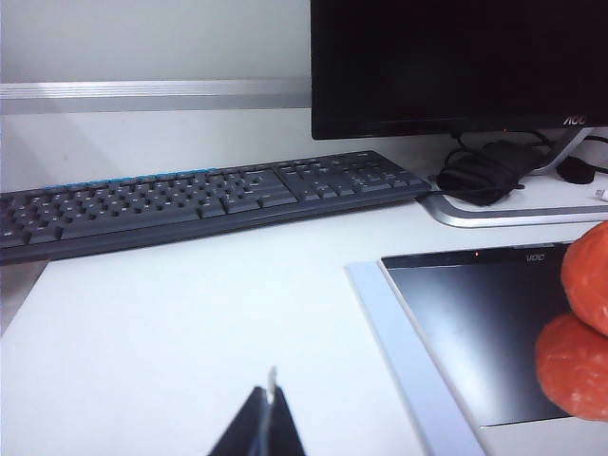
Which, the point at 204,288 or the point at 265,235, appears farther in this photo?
the point at 265,235

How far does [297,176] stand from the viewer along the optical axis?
48.5 cm

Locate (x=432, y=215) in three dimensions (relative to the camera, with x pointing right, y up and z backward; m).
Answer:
(0.127, 0.015, -0.454)

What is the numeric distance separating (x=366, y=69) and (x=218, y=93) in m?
0.227

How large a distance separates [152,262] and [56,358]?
0.374ft

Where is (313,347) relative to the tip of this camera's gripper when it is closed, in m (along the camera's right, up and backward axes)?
(0.010, -0.038, -0.182)

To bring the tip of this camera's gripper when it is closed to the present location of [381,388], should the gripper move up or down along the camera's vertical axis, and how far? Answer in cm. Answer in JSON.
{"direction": "down", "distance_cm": 5.3}

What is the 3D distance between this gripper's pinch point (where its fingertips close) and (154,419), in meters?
0.165

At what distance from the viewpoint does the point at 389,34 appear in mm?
384

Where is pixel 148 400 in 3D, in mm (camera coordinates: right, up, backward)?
(-90, -95, -240)

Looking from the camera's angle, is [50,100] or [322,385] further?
[50,100]

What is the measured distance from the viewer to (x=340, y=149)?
596 millimetres

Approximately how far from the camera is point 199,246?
392 millimetres

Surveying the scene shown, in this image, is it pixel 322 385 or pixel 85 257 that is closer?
pixel 322 385

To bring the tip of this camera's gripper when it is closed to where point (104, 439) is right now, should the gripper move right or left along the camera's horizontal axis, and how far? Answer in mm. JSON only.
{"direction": "left", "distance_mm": 95}

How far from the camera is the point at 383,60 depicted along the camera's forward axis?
1.293 feet

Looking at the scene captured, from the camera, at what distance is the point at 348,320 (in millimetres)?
300

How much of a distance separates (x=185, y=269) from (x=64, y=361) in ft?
0.374

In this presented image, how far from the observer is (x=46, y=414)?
0.755 feet

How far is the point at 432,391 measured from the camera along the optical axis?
0.243m

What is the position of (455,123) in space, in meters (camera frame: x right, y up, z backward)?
(0.144, 0.107, -0.434)

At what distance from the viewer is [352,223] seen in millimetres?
434

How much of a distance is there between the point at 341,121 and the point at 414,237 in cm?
13.2

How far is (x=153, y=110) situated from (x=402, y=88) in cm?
31.6

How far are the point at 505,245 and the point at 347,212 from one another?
157mm

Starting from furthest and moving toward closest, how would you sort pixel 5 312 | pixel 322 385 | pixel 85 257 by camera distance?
pixel 85 257 > pixel 5 312 > pixel 322 385

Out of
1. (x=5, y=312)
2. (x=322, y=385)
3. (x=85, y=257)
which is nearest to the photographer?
(x=322, y=385)
